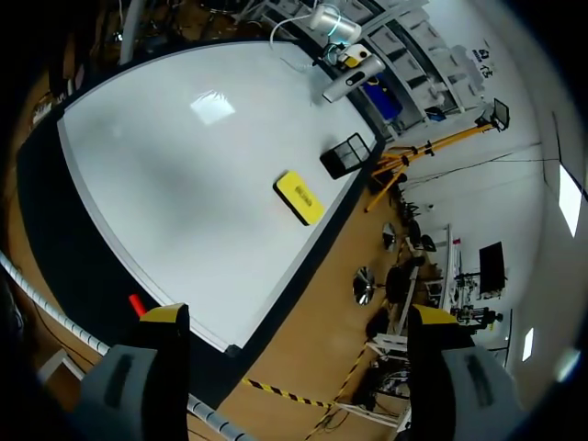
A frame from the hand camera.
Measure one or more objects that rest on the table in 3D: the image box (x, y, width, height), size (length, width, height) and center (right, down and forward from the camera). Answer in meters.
- yellow whiteboard eraser: [274, 171, 50, 54]; [0.110, 0.056, 0.027]; [0.008, -0.040, 0.381] m

